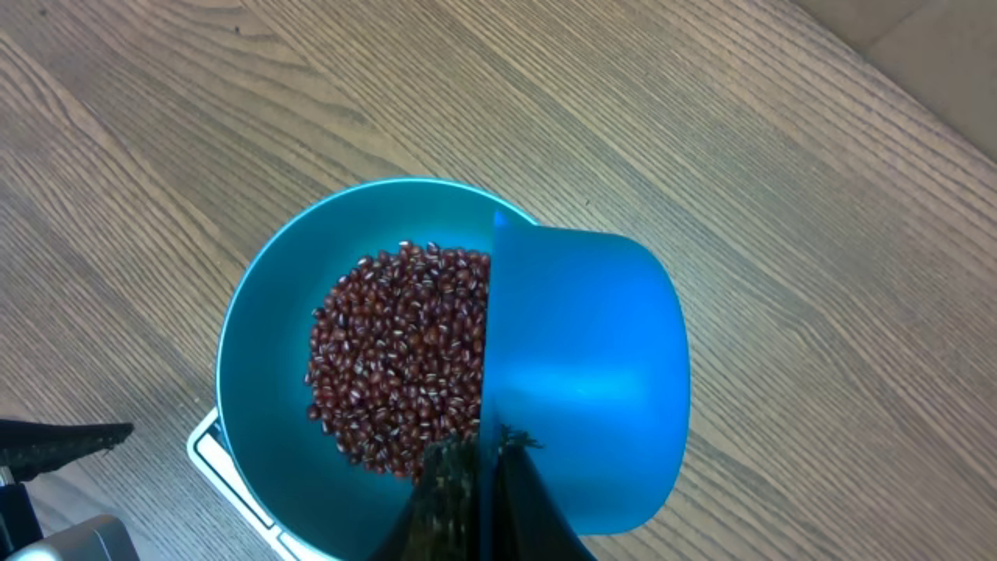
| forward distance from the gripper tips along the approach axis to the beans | 149 millimetres |
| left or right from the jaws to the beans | Left |
